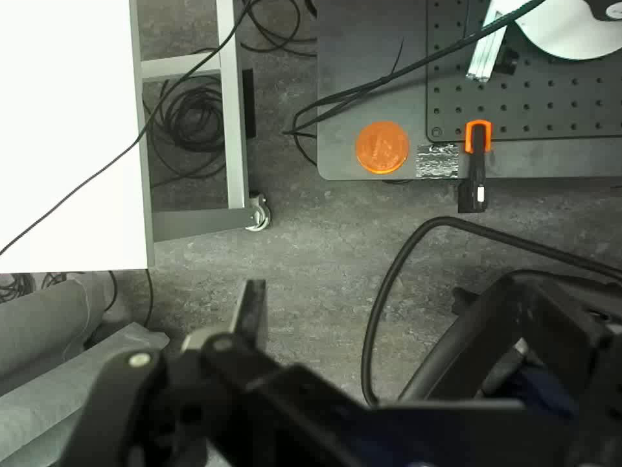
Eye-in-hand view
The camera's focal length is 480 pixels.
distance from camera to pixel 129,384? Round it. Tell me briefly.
Pixel 129,384 appears at a camera distance of 10 cm.
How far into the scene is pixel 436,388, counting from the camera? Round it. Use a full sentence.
From where the picture was taken, pixel 436,388 is about 43 cm away.
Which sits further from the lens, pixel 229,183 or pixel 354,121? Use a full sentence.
In terms of distance to the camera, between pixel 354,121 and pixel 229,183 the larger belongs to pixel 229,183.
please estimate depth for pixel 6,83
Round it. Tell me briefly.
Measured from the camera, pixel 6,83 is 65 cm away.
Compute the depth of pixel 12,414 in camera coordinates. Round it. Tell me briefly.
Pixel 12,414 sits 90 cm from the camera.
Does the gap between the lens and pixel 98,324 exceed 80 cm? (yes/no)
yes
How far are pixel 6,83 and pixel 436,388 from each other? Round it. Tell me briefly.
Pixel 6,83 and pixel 436,388 sit about 68 cm from each other.
